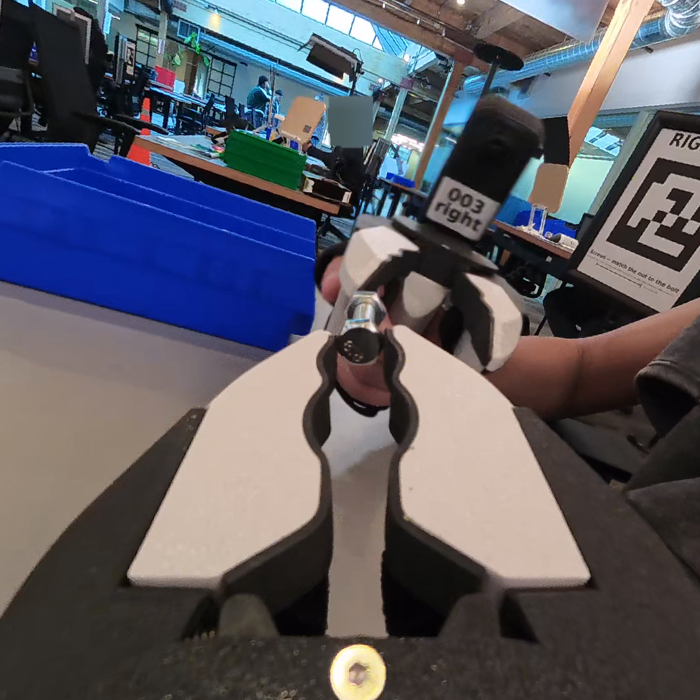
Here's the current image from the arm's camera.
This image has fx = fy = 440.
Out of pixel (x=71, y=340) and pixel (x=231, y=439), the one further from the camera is pixel (x=71, y=340).
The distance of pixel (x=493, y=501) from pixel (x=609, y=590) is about 0.020 metres.
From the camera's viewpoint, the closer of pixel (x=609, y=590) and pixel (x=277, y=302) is pixel (x=609, y=590).
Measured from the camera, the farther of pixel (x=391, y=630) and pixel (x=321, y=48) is pixel (x=321, y=48).
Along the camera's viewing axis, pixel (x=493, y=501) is 0.072 metres out.
